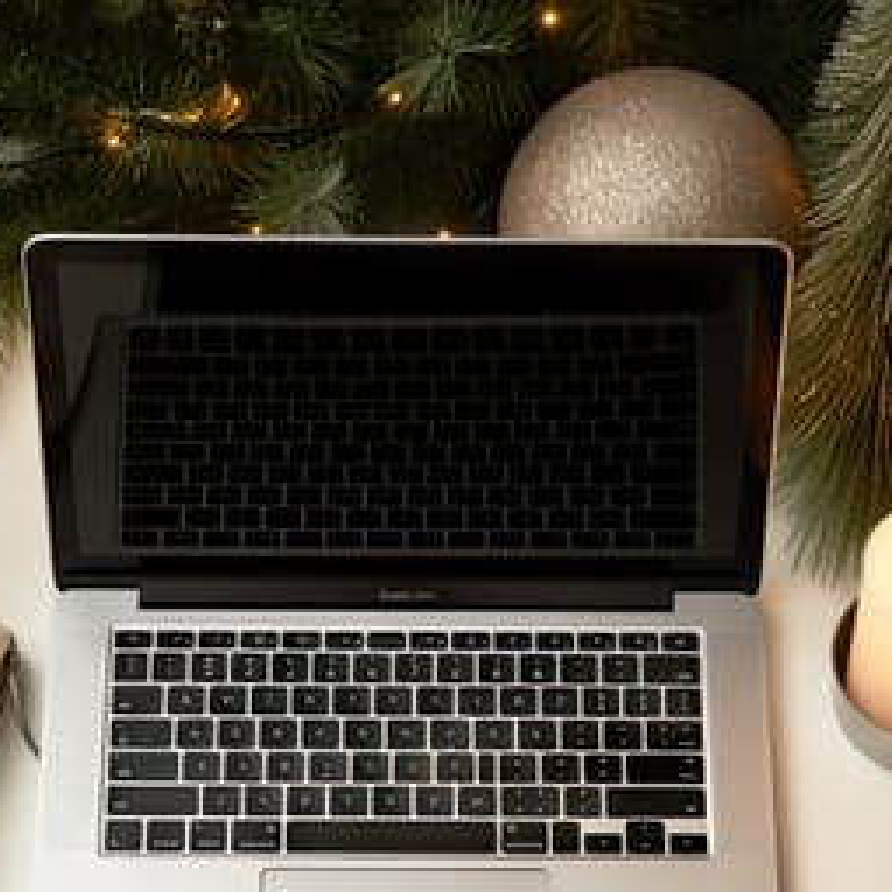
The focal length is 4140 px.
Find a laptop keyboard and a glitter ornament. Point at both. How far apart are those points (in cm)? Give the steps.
Laptop keyboard: at (404, 746), depth ≈ 180.5 cm
Glitter ornament: at (652, 166), depth ≈ 182.2 cm
Offset across the image ≈ 27.8 cm
Depth offset = 182.2 - 180.5 = 1.7 cm
Total distance = sqrt(offset across the image^2 + depth offset^2) = sqrt(27.8^2 + 1.7^2) = 27.9 cm
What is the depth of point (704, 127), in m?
1.833
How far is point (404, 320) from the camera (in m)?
1.757
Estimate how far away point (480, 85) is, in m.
1.891
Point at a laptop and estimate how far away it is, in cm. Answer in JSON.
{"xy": [404, 634], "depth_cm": 182.9}
